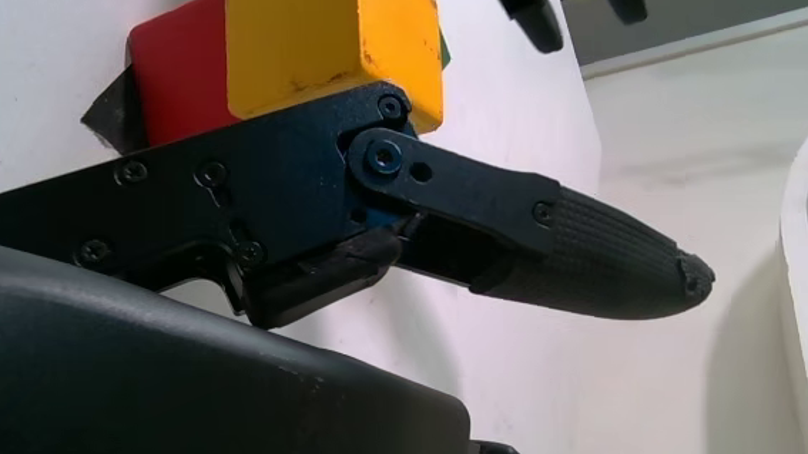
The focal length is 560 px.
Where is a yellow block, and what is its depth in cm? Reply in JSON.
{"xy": [328, 14], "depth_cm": 14.7}
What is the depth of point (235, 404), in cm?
6.1
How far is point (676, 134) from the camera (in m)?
0.879
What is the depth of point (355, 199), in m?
0.087
